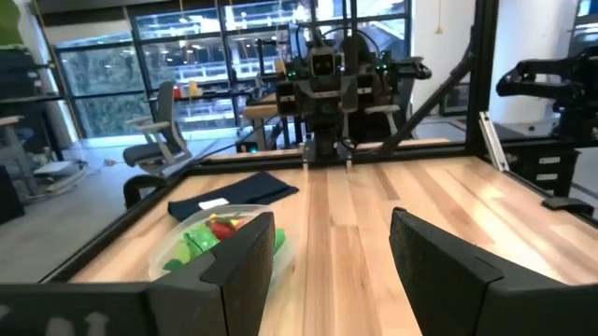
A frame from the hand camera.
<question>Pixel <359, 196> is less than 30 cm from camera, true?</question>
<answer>nope</answer>
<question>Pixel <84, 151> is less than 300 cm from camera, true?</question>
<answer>nope</answer>
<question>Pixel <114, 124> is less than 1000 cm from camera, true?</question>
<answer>yep</answer>
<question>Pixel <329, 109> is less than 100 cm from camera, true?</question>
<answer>yep</answer>
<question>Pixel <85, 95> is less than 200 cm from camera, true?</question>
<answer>nope</answer>
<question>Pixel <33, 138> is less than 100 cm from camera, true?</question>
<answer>nope</answer>
